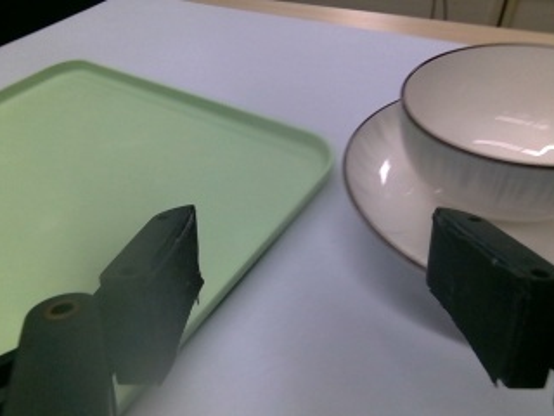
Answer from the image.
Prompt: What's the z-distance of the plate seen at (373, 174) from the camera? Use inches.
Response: The plate seen at (373, 174) sits about 9.7 inches away.

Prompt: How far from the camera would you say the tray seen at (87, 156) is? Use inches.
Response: Maybe 12.5 inches.

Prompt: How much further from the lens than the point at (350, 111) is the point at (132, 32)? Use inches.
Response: About 7.8 inches.

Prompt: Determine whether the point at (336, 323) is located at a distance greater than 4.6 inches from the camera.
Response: Yes

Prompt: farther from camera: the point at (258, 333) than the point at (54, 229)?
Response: No

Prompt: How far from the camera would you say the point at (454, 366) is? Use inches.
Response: 6.6 inches or so.

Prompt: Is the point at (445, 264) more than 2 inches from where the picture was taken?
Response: Yes

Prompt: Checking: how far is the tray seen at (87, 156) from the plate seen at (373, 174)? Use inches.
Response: About 9.2 inches apart.

